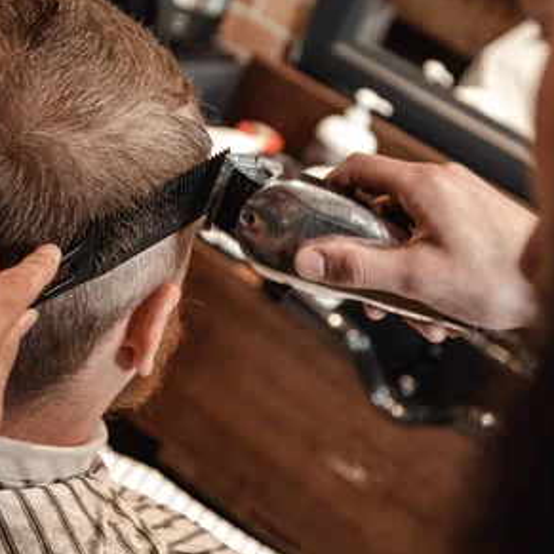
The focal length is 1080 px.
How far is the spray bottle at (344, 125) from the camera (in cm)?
224.8
